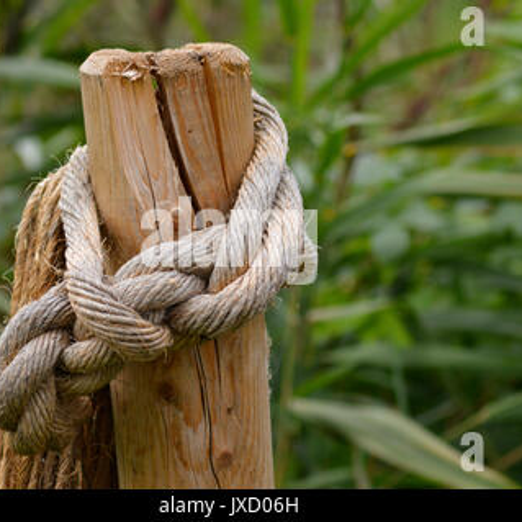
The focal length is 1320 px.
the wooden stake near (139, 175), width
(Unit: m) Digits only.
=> 0.067
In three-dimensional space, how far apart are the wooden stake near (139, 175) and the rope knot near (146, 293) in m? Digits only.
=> 0.065
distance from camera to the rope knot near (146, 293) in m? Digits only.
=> 0.605
